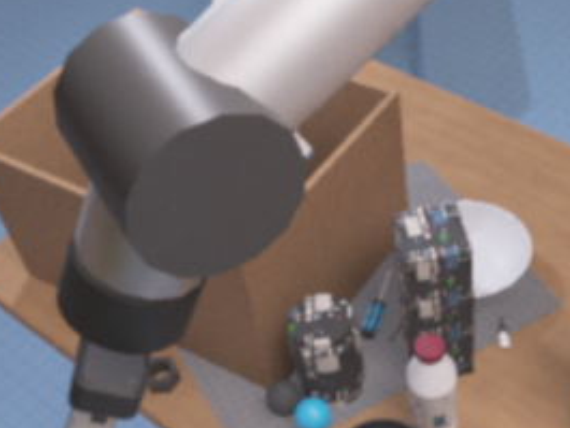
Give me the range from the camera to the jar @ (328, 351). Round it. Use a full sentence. In camera coordinates, the jar @ (328, 351) has a depth of 101 centimeters.
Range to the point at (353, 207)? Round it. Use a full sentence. From the viewpoint of this photo, the point at (353, 207) is 112 centimeters away.
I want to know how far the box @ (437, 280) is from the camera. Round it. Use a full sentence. The distance from the camera to the box @ (437, 280) is 97 centimeters.
